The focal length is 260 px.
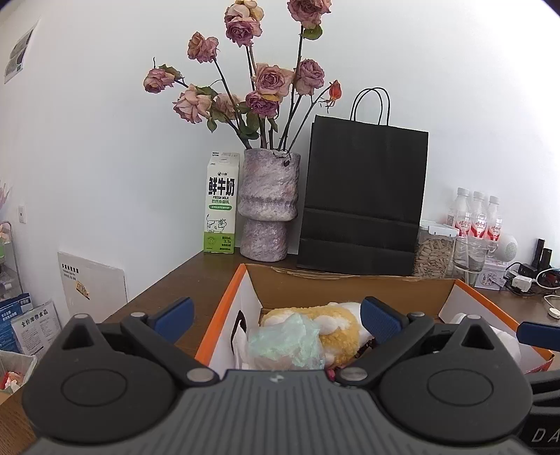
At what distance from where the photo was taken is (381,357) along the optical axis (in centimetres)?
6.6

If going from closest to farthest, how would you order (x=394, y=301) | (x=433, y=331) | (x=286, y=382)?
(x=286, y=382), (x=433, y=331), (x=394, y=301)

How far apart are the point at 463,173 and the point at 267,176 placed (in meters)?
0.52

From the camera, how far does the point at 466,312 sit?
0.29 meters

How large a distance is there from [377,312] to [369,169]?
44.4 centimetres

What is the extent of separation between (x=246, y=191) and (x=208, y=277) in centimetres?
19.7

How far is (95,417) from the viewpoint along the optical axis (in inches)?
1.36

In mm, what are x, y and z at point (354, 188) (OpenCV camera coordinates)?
(155, -93, 512)

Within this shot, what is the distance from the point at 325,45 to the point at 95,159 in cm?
80.0

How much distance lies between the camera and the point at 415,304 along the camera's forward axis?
0.34m

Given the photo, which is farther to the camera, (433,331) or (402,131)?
(402,131)

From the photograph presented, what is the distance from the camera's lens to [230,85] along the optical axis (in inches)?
23.65

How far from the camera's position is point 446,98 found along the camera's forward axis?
0.52 m

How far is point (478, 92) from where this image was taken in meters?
0.50

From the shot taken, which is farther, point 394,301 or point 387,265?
point 387,265

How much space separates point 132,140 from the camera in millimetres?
673

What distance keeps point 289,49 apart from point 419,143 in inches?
15.94

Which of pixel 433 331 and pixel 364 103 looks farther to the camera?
pixel 364 103

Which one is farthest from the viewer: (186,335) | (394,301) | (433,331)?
(394,301)

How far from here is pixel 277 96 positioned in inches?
16.48

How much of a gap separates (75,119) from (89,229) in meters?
0.43

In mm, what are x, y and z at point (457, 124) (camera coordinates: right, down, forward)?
(480, -293, 532)

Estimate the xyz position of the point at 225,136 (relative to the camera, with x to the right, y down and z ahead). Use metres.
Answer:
(-0.136, -0.253, 0.634)
